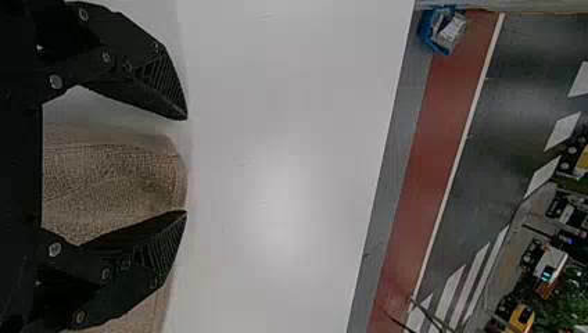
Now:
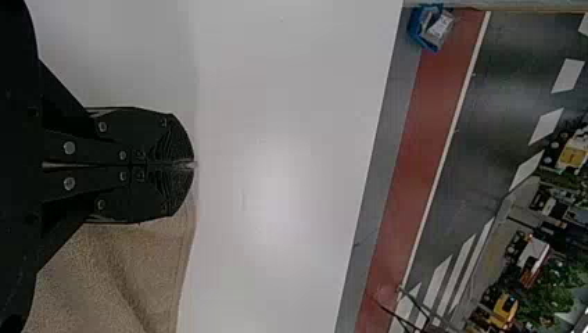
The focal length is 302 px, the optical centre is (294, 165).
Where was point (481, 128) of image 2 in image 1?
[495, 133]
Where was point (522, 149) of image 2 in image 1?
[537, 154]
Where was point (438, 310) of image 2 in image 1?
[451, 321]
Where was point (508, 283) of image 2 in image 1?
[524, 293]
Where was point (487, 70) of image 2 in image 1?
[500, 73]
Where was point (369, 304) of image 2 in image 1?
[379, 316]
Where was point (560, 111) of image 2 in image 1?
[578, 115]
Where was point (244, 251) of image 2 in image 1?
[231, 287]
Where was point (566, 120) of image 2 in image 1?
[583, 124]
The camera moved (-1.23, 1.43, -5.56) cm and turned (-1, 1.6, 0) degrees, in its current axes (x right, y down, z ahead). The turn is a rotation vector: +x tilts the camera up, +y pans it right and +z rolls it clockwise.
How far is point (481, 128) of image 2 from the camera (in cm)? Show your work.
In image 1: (495, 133)
Lens distortion: small
Without the rotation = (495, 133) rotated by (1, -1.6, 0) degrees = (483, 128)
Shift in x = 483 − 481 = 2 px, too small to triangulate
Depth by eye ≈ 333.8 cm
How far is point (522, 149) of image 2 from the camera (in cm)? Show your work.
In image 1: (537, 154)
Lens distortion: small
Without the rotation = (537, 154) rotated by (1, -1.6, 0) degrees = (524, 149)
Shift in x = 524 − 522 = 2 px, too small to triangulate
Depth by eye ≈ 510.4 cm
